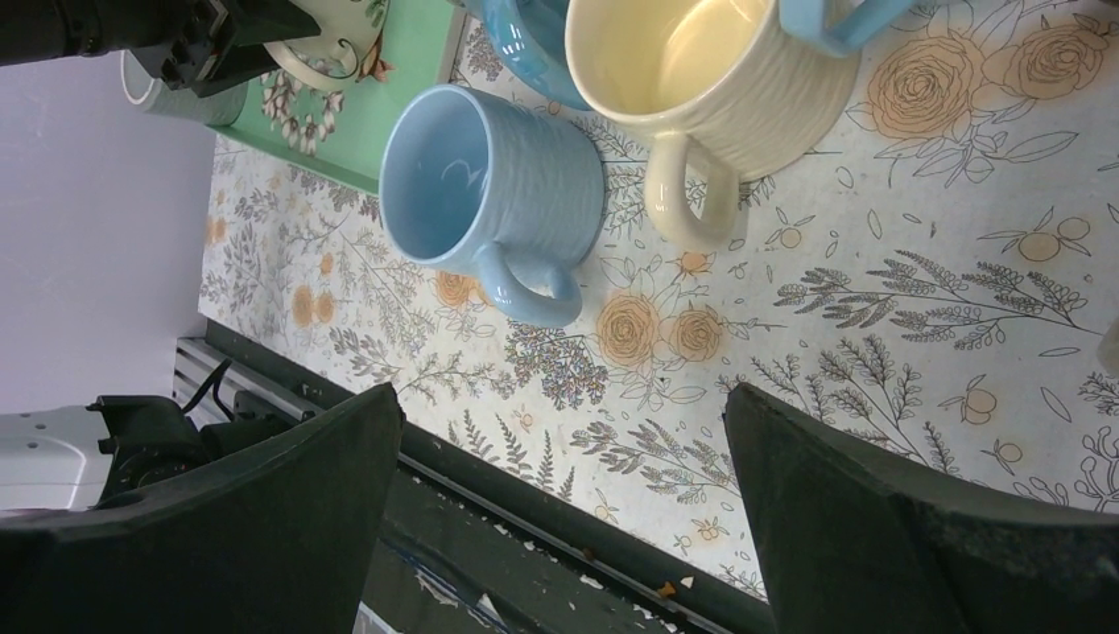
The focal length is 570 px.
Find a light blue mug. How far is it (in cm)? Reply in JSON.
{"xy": [491, 168], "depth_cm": 26.1}
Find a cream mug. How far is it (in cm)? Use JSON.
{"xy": [725, 93], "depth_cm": 19.9}
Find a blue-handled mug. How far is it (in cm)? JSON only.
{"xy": [541, 73], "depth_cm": 24.8}
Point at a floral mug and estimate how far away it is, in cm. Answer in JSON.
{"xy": [343, 46], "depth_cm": 44.6}
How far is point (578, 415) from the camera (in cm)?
33.4
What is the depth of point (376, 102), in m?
0.46
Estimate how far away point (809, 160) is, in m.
0.26
